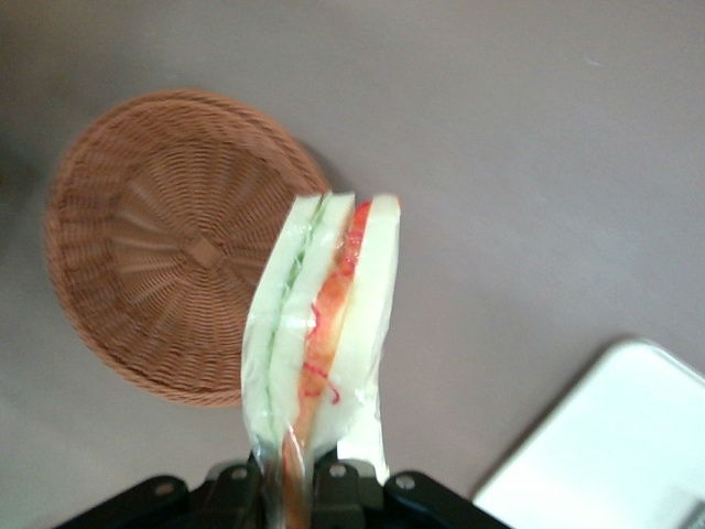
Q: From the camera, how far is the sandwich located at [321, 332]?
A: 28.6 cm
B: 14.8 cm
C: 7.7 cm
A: B
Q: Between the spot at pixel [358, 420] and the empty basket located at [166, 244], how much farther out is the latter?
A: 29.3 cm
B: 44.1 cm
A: A
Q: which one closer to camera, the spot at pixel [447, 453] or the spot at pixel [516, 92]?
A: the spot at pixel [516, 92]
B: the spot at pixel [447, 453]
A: A
